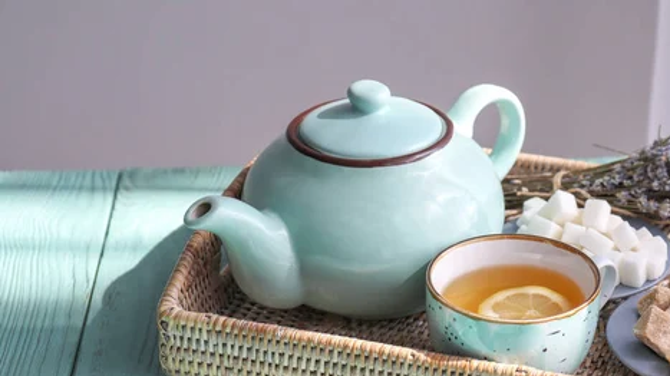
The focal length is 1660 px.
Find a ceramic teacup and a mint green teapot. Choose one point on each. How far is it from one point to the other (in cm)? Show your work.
Ceramic teacup: at (518, 335), depth ~ 90.8 cm
Mint green teapot: at (363, 201), depth ~ 95.4 cm
Gap across the image ~ 11.5 cm
Depth gap = 95.4 - 90.8 = 4.6 cm
Total distance = sqrt(gap across the image**2 + depth gap**2) = sqrt(11.5**2 + 4.6**2) = 12.4 cm
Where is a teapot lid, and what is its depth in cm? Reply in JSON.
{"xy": [370, 128], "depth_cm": 96.5}
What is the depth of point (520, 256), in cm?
98.1
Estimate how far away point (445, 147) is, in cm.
97.8
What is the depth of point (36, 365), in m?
0.998
